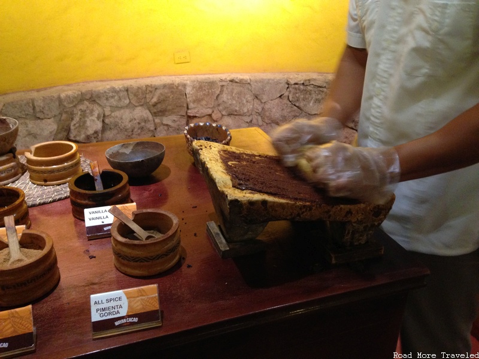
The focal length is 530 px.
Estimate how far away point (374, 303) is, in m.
1.006
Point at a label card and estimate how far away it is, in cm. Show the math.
Pixel: (125, 310)
Endpoints: (91, 318), (159, 302)
Span in the image = sqrt((159 - 91)**2 + (318 - 302)**2) = 70 px
Physical span ~ 11.4 cm
Distance from the camera = focal length * physical span / span in the image = 530 * 11.4 / 70 = 86.3 cm
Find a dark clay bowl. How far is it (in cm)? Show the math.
Pixel: (136, 157)
Endpoints: (106, 159), (164, 156)
Span in the image = sqrt((164 - 106)**2 + (159 - 156)**2) = 58 px
Physical span ~ 15.1 cm
Distance from the camera = focal length * physical span / span in the image = 530 * 15.1 / 58 = 138.0 cm
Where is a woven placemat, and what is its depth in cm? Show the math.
Pixel: (44, 190)
Endpoints: (7, 185), (91, 172)
Span in the image = sqrt((91 - 7)**2 + (185 - 172)**2) = 85 px
Physical span ~ 20.1 cm
Distance from the camera = focal length * physical span / span in the image = 530 * 20.1 / 85 = 125.3 cm
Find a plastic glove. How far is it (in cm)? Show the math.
Pixel: (352, 171)
Endpoints: (299, 163), (399, 177)
Span in the image = sqrt((399 - 299)**2 + (177 - 163)**2) = 101 px
Physical span ~ 17.5 cm
Distance from the camera = focal length * physical span / span in the image = 530 * 17.5 / 101 = 91.8 cm
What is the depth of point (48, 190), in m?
1.270
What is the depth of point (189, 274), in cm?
99.1
